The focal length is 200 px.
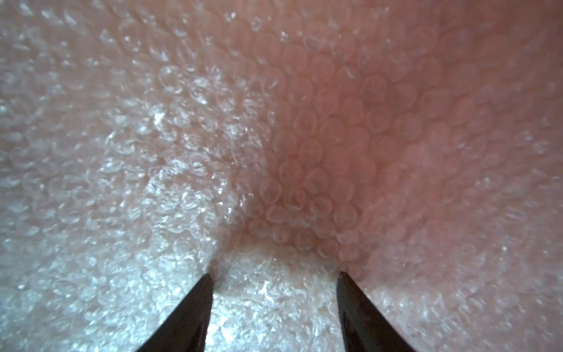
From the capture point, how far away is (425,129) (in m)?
0.084

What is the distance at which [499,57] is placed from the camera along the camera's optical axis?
0.078 m

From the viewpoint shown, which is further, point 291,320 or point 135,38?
point 291,320

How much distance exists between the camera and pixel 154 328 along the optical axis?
105mm

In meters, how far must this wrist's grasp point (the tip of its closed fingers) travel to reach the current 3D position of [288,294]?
0.010

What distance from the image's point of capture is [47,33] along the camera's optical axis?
7.9 cm

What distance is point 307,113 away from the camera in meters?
0.083

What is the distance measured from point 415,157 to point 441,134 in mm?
13

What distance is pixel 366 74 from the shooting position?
0.263 ft

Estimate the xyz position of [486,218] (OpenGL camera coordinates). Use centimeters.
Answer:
(9.7, -2.0, -9.1)

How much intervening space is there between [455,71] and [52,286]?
210 millimetres

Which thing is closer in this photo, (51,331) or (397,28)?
(397,28)

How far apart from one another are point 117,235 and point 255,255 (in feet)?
0.220

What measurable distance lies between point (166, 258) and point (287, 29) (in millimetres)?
110

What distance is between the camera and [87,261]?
0.098m

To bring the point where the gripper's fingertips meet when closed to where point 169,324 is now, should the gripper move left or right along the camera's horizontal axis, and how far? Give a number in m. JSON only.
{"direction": "left", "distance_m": 0.036}

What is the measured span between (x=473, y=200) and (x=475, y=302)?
0.052 metres

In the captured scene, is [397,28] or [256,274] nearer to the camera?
[397,28]

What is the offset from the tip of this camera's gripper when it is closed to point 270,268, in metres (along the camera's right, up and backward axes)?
(-0.004, 0.007, -0.002)

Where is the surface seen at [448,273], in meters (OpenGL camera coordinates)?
(0.084, -0.046, -0.096)

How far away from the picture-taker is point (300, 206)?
90mm

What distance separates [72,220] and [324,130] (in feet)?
0.407

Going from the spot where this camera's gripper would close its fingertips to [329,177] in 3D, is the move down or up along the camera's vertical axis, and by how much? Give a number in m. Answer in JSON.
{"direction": "up", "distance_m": 0.049}

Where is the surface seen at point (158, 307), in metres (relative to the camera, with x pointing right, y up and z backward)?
(-0.061, -0.065, -0.102)

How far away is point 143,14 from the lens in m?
0.076
